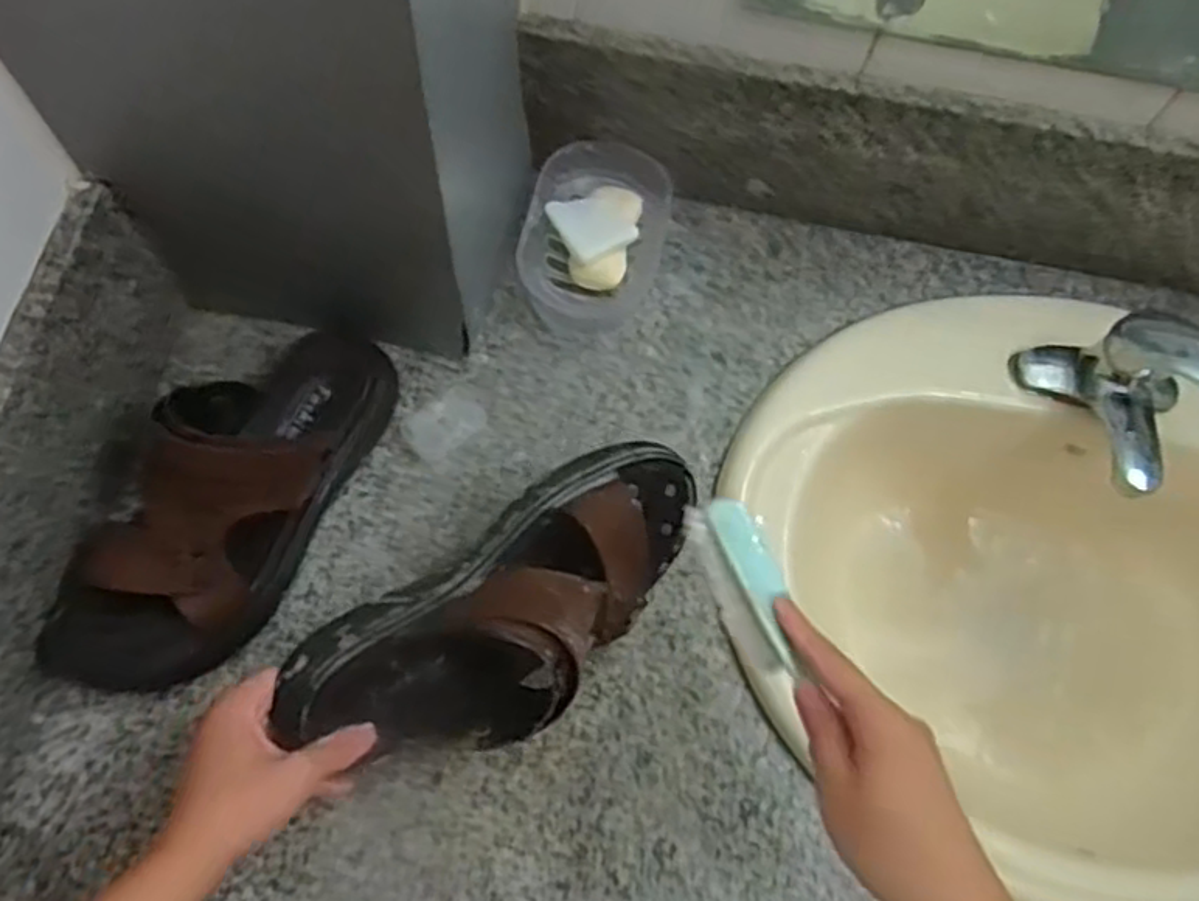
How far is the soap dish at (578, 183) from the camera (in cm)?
72.3
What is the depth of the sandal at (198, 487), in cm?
61.4
